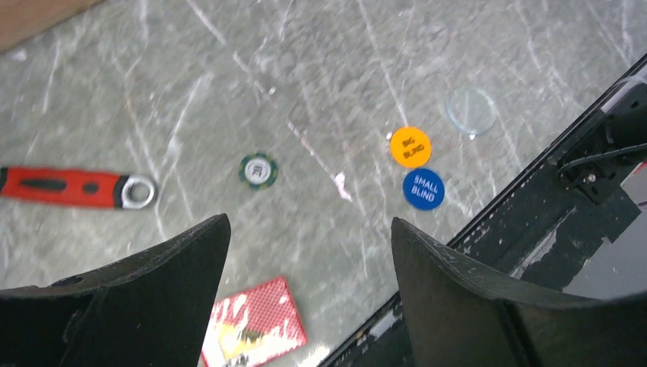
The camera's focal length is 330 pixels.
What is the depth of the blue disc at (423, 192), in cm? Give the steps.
True size ≈ 4.7 cm
Opposite edges: (423, 168), (423, 209)
Size in pixels = 209 - 168 = 41 px
Depth = focal length * true size / size in pixels = 330 * 4.7 / 41 = 37.8 cm
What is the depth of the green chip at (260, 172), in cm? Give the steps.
True size ≈ 4.0 cm
Opposite edges: (243, 159), (273, 182)
Size in pixels = sqrt((273 - 243)^2 + (182 - 159)^2) = 38 px
Depth = focal length * true size / size in pixels = 330 * 4.0 / 38 = 34.7 cm
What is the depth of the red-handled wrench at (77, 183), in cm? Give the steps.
True size ≈ 3.2 cm
Opposite edges: (76, 205), (79, 171)
Size in pixels = sqrt((79 - 76)^2 + (205 - 171)^2) = 34 px
Depth = focal length * true size / size in pixels = 330 * 3.2 / 34 = 31.1 cm
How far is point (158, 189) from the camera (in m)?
0.328
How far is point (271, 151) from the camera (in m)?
0.356
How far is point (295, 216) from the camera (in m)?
0.343
